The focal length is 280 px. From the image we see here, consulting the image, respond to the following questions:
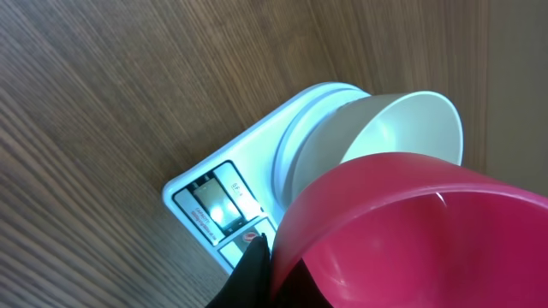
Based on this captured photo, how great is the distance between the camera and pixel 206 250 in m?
0.248

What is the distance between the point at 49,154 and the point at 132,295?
139mm

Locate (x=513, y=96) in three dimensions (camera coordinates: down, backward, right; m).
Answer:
(-0.090, -0.420, 0.365)

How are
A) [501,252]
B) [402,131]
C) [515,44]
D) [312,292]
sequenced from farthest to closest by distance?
[515,44], [402,131], [501,252], [312,292]

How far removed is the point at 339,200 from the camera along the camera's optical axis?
0.250ft

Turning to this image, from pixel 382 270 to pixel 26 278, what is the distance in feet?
0.785

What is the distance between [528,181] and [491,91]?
0.184 meters

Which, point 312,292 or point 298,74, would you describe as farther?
point 298,74

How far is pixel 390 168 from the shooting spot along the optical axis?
82 millimetres

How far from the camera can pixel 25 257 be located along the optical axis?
192 mm

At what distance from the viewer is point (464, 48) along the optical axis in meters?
0.381

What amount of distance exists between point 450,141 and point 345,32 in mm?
141

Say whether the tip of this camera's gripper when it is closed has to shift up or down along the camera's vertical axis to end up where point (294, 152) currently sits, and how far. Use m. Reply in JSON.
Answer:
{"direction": "up", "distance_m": 0.036}

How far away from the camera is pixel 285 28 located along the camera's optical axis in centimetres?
23.8

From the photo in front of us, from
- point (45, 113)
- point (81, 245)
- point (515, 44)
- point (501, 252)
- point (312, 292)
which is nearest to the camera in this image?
point (312, 292)

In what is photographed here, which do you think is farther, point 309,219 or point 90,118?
point 90,118

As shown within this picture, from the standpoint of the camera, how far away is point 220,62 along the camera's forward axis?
219 millimetres

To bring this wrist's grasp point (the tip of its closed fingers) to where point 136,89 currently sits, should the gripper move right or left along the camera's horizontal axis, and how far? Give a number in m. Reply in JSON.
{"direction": "left", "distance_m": 0.097}

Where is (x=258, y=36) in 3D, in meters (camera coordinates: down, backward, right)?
(-0.098, -0.228, -0.014)

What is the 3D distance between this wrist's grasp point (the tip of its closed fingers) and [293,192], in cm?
12.8

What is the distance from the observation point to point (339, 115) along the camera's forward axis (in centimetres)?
20.8

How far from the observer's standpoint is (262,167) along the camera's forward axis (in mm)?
241

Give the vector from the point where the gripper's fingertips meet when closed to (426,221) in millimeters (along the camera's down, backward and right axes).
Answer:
(-8, -12, 60)

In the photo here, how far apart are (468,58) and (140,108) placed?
0.433 meters

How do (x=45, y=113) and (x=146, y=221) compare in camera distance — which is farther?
(x=146, y=221)

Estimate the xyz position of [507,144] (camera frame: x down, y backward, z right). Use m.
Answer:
(-0.019, -0.474, 0.400)

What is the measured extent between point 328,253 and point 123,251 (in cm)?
18.9
